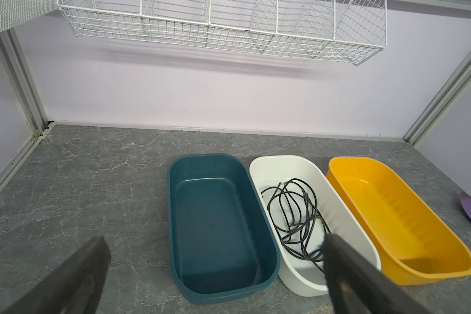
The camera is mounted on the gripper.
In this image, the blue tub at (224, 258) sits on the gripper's right.
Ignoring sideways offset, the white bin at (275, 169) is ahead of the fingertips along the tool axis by 344 millimetres.
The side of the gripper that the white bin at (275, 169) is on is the right.
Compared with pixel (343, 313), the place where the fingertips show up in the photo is higher.
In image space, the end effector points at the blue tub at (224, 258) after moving down.
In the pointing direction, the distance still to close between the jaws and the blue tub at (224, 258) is 173 millimetres.
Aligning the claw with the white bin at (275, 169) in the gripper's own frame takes 156 millimetres to the right and 219 millimetres down.
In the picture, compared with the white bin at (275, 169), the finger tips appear lower.
